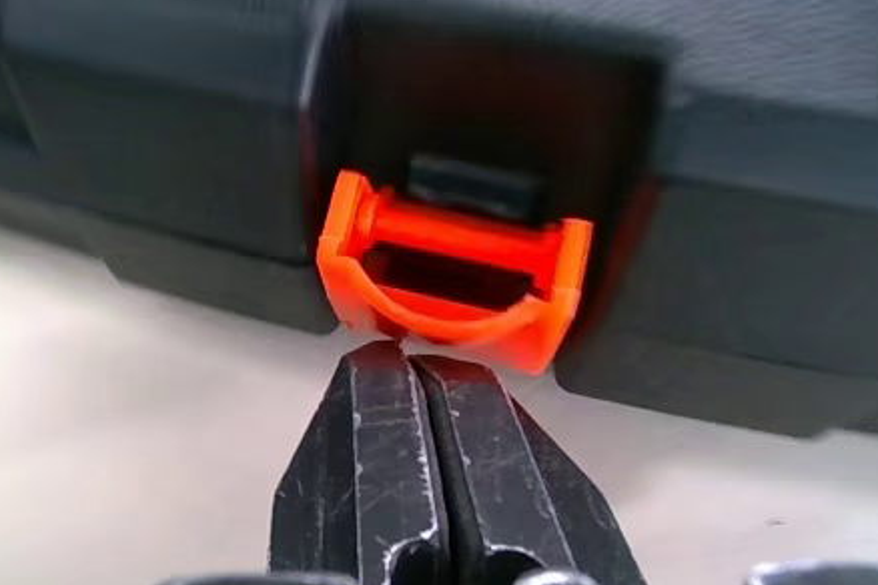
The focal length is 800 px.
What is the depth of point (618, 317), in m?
0.094
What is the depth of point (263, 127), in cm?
8.3
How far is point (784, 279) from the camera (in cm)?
8.1
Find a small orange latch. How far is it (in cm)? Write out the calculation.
Position in the image: (520, 333)
Endpoints: (318, 246), (577, 300)
Apparent size = √((577 - 318)² + (300 - 246)²) = 265 px
Physical size ≈ 2.8 cm
Distance from the camera = focal length × physical size / apparent size = 800 × 2.8 / 265 = 8.5 cm
